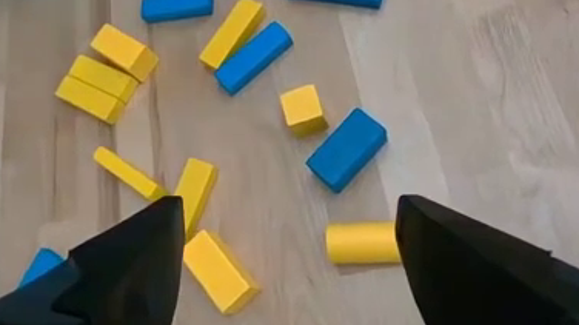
- From this vantage point, how far off is the point at (x=193, y=271) (millimeters)?
- Depth: 389 mm.
- Depth reading at the point at (x=265, y=311) (millimeters)?
- It's 396 mm away.
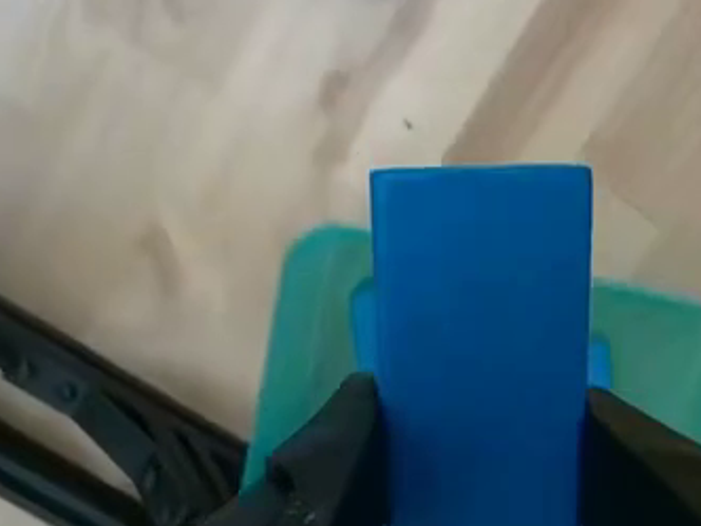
- From this vantage point, how far off is the point at (x=245, y=279) (millimeters)?
- Depth: 304 mm.
- Depth reading at the point at (x=264, y=43) (millimeters)?
- It's 288 mm away.
